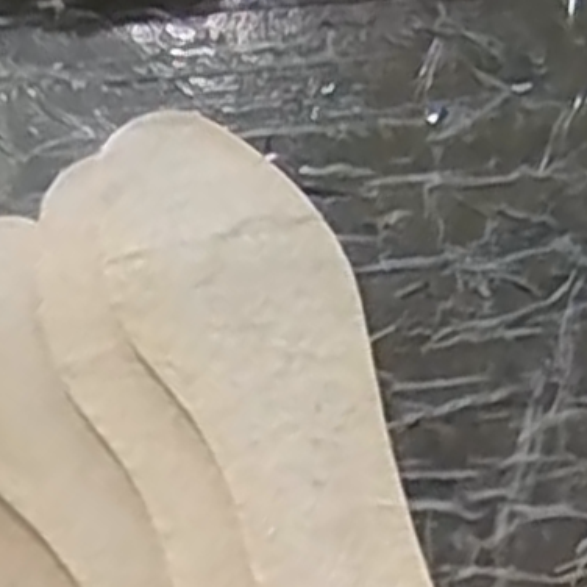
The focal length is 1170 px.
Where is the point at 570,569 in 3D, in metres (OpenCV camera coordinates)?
(0.111, 0.110, 0.465)

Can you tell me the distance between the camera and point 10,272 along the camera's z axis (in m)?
0.508

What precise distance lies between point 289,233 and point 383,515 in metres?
0.127

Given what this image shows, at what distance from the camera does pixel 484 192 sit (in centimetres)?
51.7

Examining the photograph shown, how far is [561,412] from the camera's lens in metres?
0.485

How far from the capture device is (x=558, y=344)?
0.492 m

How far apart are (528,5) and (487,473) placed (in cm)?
22.1

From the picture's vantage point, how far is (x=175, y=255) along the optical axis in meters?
0.503

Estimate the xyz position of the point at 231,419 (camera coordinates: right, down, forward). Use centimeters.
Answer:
(-2.4, 5.1, 48.2)

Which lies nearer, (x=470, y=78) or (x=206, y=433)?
(x=206, y=433)

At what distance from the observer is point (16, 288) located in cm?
50.6

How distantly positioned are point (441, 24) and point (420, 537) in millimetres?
236

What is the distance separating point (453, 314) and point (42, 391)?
174 mm

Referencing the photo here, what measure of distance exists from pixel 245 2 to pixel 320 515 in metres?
0.245

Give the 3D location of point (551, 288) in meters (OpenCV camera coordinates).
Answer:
(0.112, -0.002, 0.500)

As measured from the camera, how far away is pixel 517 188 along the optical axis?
0.517 metres

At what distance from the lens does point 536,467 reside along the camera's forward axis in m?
0.480

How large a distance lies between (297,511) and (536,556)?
0.320 feet

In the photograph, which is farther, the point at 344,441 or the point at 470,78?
the point at 470,78

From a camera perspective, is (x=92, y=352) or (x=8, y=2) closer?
(x=92, y=352)

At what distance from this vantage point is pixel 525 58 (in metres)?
0.533
